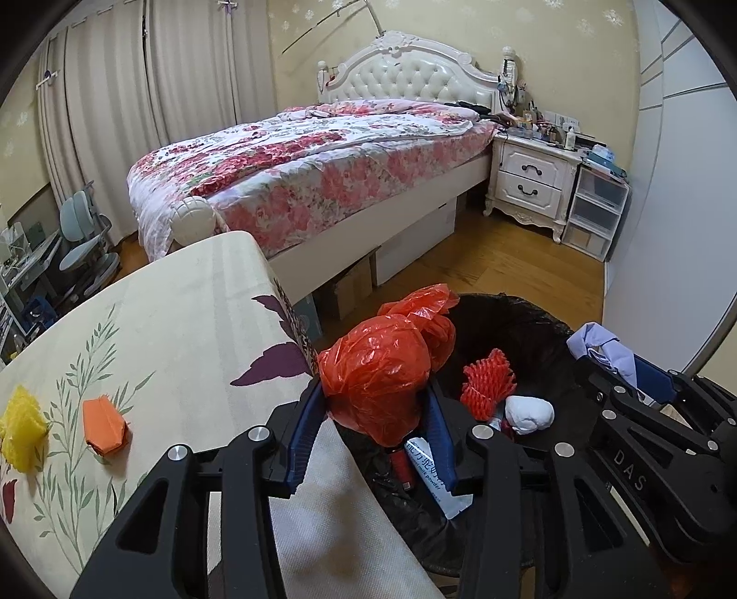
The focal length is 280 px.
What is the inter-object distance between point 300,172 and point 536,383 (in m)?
0.634

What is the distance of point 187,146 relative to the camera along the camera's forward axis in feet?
4.460

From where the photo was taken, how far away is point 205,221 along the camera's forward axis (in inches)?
17.15

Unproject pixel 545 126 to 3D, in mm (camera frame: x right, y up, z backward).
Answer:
(1113, 1161, -1255)

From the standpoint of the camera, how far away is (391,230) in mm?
1003

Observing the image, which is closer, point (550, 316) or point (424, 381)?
point (424, 381)

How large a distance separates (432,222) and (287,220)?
2.745 feet

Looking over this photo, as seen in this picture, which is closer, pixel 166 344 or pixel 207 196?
pixel 166 344

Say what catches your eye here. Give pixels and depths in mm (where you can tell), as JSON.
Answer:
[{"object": "yellow scrap", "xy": [21, 431]}, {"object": "tabletop", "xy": [192, 322], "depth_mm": 194}, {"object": "crumpled red plastic bag", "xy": [377, 367], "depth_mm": 95}]

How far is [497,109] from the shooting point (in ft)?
4.687

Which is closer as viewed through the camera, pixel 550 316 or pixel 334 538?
pixel 334 538

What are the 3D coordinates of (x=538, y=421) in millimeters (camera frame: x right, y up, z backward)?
(176, -117, -241)

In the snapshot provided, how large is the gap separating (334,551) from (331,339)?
925 millimetres

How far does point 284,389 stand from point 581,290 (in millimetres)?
1473

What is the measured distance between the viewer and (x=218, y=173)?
19.82 inches

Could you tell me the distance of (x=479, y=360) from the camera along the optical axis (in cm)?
32.6

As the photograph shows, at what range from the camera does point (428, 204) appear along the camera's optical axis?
44.42 inches

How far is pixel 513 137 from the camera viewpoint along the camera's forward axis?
4.092ft
